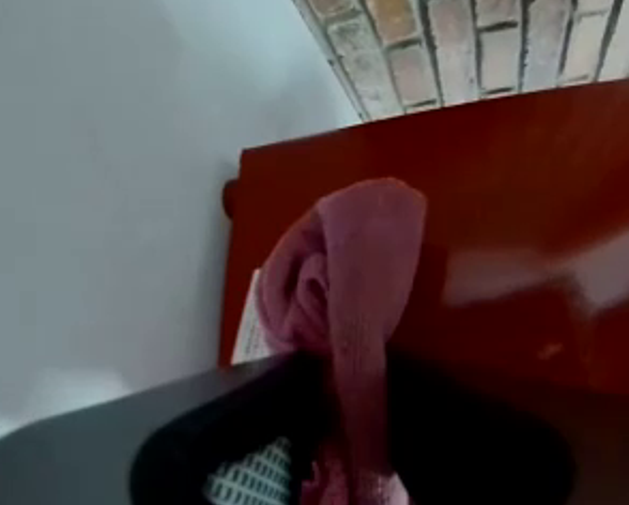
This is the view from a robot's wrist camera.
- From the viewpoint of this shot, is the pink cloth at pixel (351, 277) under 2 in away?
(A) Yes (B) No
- B
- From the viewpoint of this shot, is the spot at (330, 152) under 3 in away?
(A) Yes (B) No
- B
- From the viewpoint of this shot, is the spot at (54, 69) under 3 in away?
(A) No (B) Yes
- A
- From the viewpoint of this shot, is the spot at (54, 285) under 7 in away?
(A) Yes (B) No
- A
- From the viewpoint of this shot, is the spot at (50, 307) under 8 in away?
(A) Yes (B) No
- A
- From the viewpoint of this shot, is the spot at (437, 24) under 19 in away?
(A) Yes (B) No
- A
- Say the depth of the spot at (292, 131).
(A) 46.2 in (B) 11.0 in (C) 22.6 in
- B
